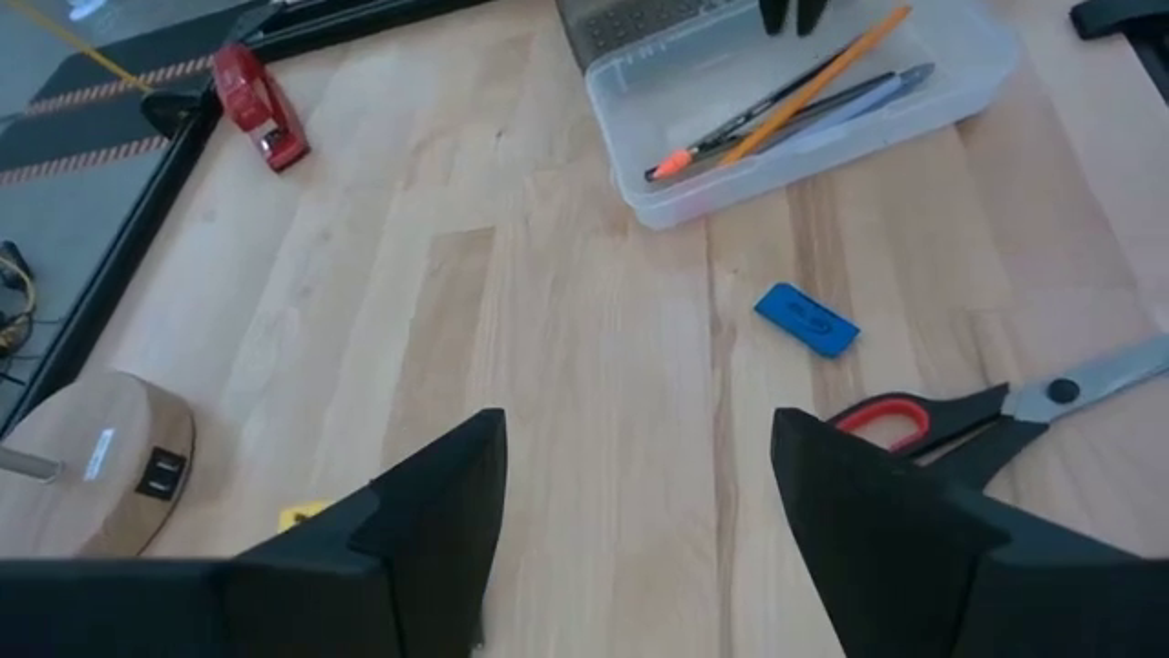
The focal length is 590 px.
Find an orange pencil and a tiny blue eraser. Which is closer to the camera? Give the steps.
Orange pencil: pixel (883, 28), depth ≈ 35.0 cm
Tiny blue eraser: pixel (826, 331), depth ≈ 28.3 cm
Depths: 28.3 < 35.0
Answer: tiny blue eraser
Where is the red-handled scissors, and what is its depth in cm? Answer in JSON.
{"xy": [1012, 413], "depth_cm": 24.2}
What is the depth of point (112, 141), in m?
2.656
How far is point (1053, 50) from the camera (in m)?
0.332
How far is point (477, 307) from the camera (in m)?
0.367
